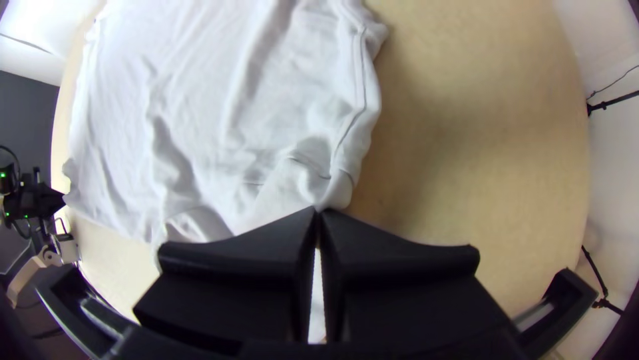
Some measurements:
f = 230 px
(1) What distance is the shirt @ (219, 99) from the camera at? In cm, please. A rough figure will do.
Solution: Approx. 20 cm.
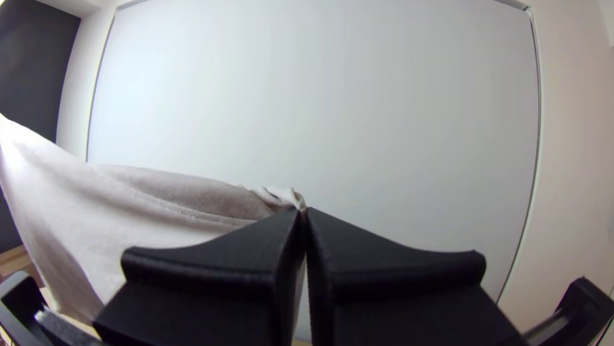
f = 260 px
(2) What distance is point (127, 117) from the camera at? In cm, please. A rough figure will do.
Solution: Approx. 85 cm.
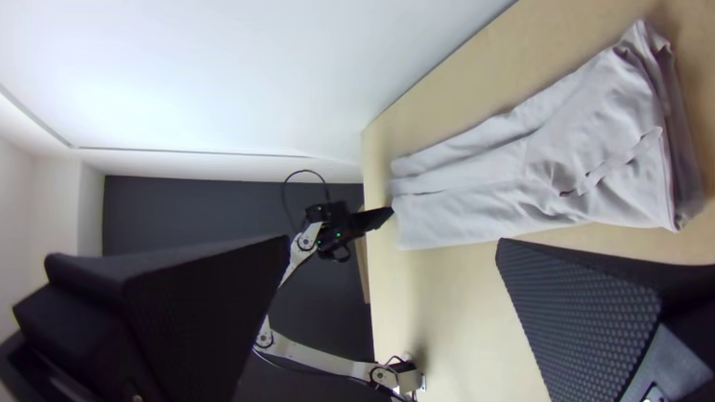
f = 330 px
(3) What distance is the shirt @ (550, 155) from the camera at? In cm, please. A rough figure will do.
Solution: Approx. 36 cm.
